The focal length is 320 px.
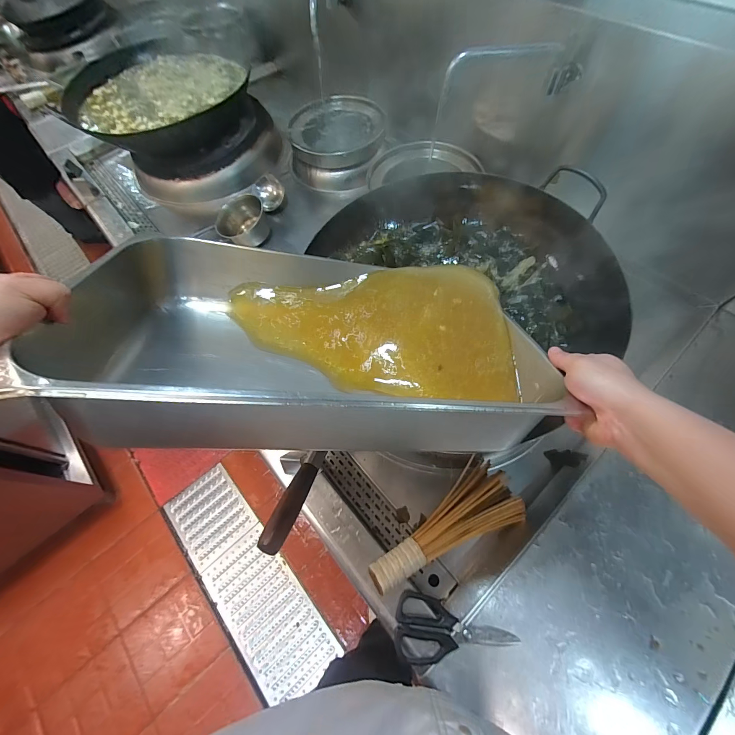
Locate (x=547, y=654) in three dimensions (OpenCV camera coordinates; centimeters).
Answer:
(27.8, 44.2, 49.6)

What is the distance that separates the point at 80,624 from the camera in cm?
118.9

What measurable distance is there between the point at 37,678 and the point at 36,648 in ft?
0.295

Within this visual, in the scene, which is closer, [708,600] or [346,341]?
[346,341]

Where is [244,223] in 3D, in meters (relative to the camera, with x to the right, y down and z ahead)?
(-0.381, -0.448, 0.999)

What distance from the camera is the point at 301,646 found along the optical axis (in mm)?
1151

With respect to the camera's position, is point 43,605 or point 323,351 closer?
point 323,351

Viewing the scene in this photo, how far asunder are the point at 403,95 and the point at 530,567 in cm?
148.5

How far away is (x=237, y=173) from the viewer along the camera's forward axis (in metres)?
1.080

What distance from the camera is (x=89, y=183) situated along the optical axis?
3.483 ft

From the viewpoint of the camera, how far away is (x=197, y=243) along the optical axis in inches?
17.31

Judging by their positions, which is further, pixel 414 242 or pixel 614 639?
pixel 414 242

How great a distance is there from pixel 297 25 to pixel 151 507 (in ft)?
6.964

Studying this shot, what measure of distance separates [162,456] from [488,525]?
148.3 cm

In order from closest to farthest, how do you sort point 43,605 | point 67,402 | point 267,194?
1. point 67,402
2. point 267,194
3. point 43,605

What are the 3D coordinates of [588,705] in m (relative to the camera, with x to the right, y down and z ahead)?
(0.321, 0.491, 0.468)

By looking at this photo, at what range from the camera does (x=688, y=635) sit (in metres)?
0.495

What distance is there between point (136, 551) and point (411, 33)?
2.164m

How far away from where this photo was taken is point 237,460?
1.501m

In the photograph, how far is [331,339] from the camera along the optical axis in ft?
1.524

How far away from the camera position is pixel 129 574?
1267 millimetres

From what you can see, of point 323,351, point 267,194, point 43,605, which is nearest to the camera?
point 323,351

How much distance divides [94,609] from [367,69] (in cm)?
221.2
